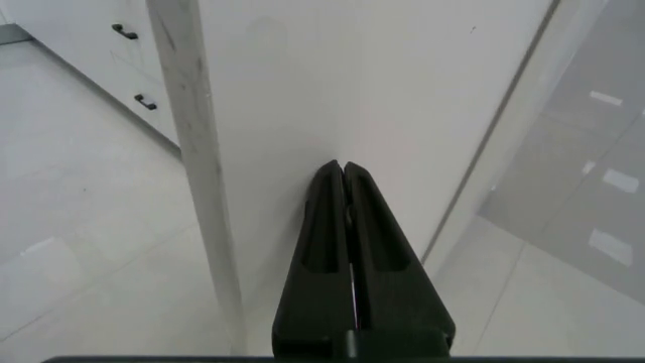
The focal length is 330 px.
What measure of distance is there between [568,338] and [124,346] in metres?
1.042

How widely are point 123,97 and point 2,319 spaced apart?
0.779 meters

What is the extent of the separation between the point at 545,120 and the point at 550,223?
0.322 m

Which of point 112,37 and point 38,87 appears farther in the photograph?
point 38,87

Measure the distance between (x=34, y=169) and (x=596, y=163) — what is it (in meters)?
1.673

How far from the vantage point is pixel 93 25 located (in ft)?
3.530

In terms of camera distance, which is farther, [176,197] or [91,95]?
[91,95]

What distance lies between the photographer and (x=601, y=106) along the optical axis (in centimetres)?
78.0

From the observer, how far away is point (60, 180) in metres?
1.044

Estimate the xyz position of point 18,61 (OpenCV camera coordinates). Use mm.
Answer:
(-1525, -610, 1623)

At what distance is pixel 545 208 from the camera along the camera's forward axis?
38.13 inches

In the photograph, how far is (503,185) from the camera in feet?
3.337

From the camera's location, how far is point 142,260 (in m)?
0.855

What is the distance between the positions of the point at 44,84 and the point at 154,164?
0.867m

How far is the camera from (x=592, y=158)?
84.0 cm

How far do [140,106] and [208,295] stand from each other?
0.711 meters

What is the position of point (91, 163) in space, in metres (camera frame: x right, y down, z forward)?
(-0.794, -0.064, 1.112)

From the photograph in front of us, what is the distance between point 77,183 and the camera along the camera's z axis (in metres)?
1.041

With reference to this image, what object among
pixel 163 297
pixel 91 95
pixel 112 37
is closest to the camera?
pixel 163 297

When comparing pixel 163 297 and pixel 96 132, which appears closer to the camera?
pixel 163 297

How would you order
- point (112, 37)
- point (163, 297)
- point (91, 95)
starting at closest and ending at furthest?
point (163, 297) < point (112, 37) < point (91, 95)

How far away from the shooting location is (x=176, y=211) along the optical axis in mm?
984

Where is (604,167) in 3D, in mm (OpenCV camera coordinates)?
(718, -38, 835)
